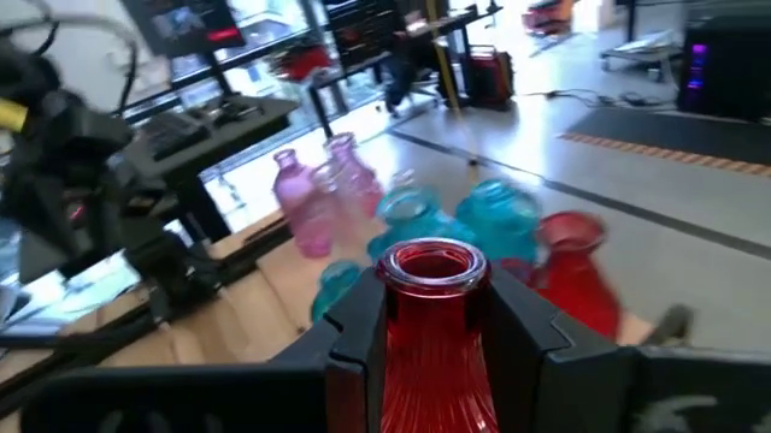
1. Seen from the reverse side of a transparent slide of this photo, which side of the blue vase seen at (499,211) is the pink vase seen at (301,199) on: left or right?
right
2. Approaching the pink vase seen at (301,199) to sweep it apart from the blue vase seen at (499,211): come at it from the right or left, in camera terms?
right
